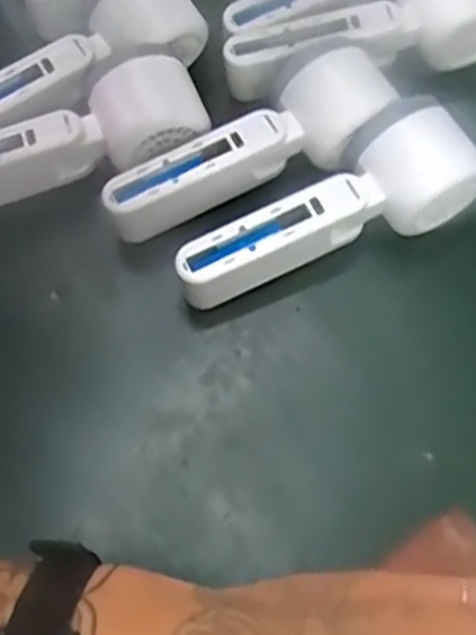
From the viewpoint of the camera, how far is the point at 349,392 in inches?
15.37

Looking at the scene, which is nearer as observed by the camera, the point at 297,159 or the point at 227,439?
the point at 227,439

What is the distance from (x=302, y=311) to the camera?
0.406 meters

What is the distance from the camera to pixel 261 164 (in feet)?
1.359

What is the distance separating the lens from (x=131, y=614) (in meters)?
0.284

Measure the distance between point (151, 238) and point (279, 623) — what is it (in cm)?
20.4

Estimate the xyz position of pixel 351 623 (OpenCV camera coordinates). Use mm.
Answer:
(38, 101, 278)

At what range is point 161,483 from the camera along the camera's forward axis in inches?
14.81

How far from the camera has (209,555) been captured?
0.365 m

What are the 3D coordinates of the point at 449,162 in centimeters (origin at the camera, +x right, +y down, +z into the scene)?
(10.5, -7.7, 38.2)

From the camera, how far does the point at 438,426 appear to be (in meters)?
0.386

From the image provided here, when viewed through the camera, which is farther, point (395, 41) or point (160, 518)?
point (395, 41)

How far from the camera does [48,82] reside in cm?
40.6

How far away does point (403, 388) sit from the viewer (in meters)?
0.392

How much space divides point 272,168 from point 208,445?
0.151 m

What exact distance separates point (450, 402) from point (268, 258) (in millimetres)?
113

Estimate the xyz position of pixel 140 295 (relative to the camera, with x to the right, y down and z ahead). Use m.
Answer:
(-0.052, -0.012, 0.409)

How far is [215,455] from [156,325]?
2.83 inches

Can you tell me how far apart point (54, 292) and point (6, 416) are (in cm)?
6.5

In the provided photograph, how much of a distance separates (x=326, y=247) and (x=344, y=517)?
0.131 meters
